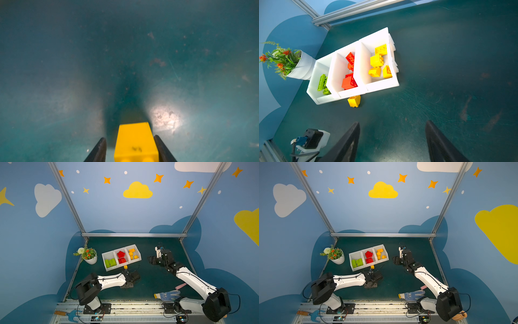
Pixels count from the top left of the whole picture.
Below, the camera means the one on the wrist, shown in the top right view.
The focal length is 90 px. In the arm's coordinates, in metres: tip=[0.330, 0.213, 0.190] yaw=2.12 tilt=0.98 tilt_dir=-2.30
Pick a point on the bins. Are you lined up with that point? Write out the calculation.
Bins: pixel (382, 84)
Spot straight below the gripper: (414, 124)
Offset right in the image ≈ -0.078 m
Offset up in the image ≈ 0.103 m
Image right, in the arm's axes = (cos(yaw), sin(yaw)) = (cos(2.12), sin(2.12)) = (-0.522, 0.853)
Image up, in the arm's axes = (-sin(yaw), cos(yaw)) = (-0.853, -0.522)
Move = offset right · image right + offset up · image up = -0.078 · (-0.522, 0.853) + 0.103 · (-0.853, -0.522) = (-0.047, -0.120) m
Goal = tip + move = (0.330, 0.213) + (-0.047, -0.120) = (0.283, 0.093) m
Length of the move = √((-0.047)² + (-0.120)²) = 0.129 m
Lined up (within 0.02 m)? 0.129 ≥ 0.02, so no
